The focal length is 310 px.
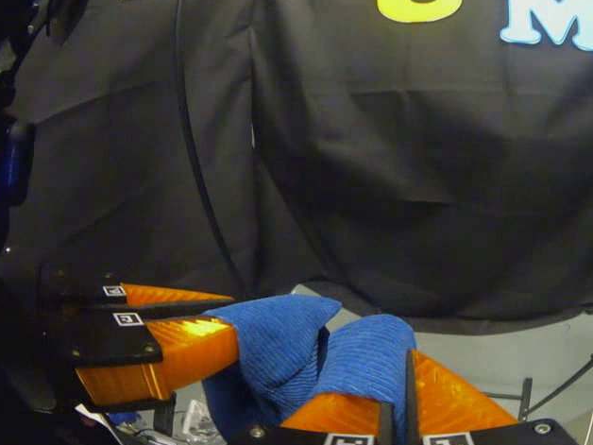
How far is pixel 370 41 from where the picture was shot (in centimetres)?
69.7

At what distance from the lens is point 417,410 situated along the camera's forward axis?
8.2 cm

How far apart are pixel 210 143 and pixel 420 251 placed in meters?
0.760

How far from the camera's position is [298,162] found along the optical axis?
95.3 centimetres

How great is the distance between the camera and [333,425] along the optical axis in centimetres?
8.2

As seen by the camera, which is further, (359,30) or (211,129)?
(211,129)

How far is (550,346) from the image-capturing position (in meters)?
0.687

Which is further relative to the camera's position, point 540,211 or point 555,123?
point 540,211

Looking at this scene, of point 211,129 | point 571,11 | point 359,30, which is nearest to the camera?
point 571,11

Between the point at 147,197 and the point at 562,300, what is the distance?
1.387 meters

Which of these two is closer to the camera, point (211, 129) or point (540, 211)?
point (540, 211)

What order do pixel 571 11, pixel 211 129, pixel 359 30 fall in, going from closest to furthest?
pixel 571 11
pixel 359 30
pixel 211 129

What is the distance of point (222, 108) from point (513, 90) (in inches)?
33.88

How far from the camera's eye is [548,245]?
0.644 m

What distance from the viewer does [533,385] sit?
2.015 ft

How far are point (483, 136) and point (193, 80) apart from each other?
86.6cm

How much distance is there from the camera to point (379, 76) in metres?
0.716

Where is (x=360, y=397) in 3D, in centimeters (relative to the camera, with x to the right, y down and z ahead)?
(1.9, 7.8, 9.9)

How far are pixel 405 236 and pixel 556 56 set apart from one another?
720 mm

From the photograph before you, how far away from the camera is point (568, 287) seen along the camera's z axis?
677 millimetres

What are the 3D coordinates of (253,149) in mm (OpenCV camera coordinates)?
(-166, -288, 1065)

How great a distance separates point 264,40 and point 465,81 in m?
0.693

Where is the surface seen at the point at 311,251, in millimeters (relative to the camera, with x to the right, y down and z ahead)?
(54, 126, 1161)
